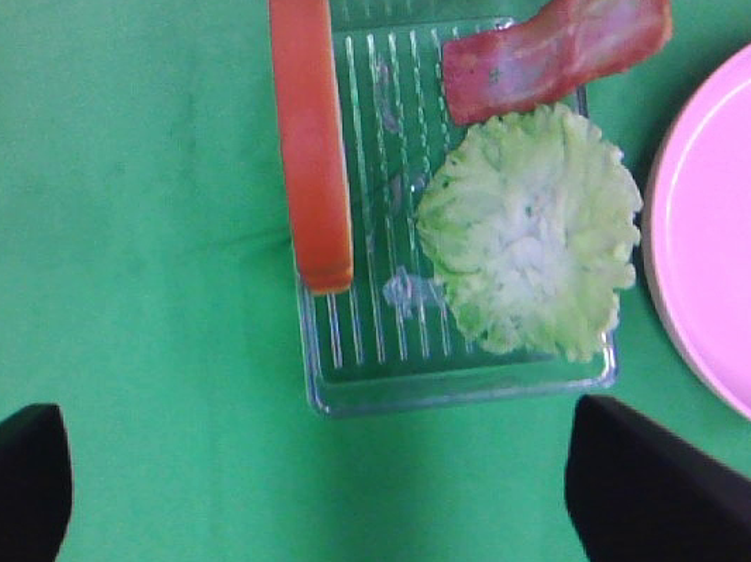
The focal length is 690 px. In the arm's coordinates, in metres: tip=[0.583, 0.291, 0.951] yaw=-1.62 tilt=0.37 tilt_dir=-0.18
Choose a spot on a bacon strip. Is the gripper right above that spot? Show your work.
Bacon strip: at (606, 23)
Where the gripper would land: (284, 333)
Gap right in the picture ≈ 0.126 m
Gap up in the picture ≈ 0.132 m
Picture right, in the arm's axes = (cos(yaw), sin(yaw)) = (cos(-1.62), sin(-1.62)) = (-0.049, -0.999)
Picture up, in the arm's axes = (-sin(yaw), cos(yaw)) = (0.999, -0.049)
Move = gap right × picture right + gap up × picture up = 0.126 × (-0.049, -0.999) + 0.132 × (0.999, -0.049) = (0.126, -0.132) m
New position = tip + move = (0.583, 0.291) + (0.126, -0.132) = (0.709, 0.159) m
Distance to move = √(0.126² + (-0.132)²) = 0.182 m
Lined up (within 0.02 m)? 0.182 ≥ 0.02, so no
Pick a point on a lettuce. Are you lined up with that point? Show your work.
Lettuce: at (527, 230)
Where the gripper would land: (284, 333)
Gap right in the picture ≈ 0.115 m
Gap up in the picture ≈ 0.052 m
Picture right, in the arm's axes = (cos(yaw), sin(yaw)) = (cos(-1.62), sin(-1.62)) = (-0.049, -0.999)
Picture up, in the arm's axes = (-sin(yaw), cos(yaw)) = (0.999, -0.049)
Move = gap right × picture right + gap up × picture up = 0.115 × (-0.049, -0.999) + 0.052 × (0.999, -0.049) = (0.046, -0.117) m
New position = tip + move = (0.583, 0.291) + (0.046, -0.117) = (0.629, 0.174) m
Distance to move = √(0.046² + (-0.117)²) = 0.126 m
Lined up (within 0.02 m)? 0.126 ≥ 0.02, so no
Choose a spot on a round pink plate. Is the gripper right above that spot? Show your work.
Round pink plate: at (706, 219)
Where the gripper would land: (284, 333)
Gap right in the picture ≈ 0.205 m
Gap up in the picture ≈ 0.059 m
Picture right, in the arm's axes = (cos(yaw), sin(yaw)) = (cos(-1.62), sin(-1.62)) = (-0.049, -0.999)
Picture up, in the arm's axes = (-sin(yaw), cos(yaw)) = (0.999, -0.049)
Move = gap right × picture right + gap up × picture up = 0.205 × (-0.049, -0.999) + 0.059 × (0.999, -0.049) = (0.049, -0.208) m
New position = tip + move = (0.583, 0.291) + (0.049, -0.208) = (0.632, 0.083) m
Distance to move = √(0.049² + (-0.208)²) = 0.214 m
Lined up (within 0.02 m)? 0.214 ≥ 0.02, so no
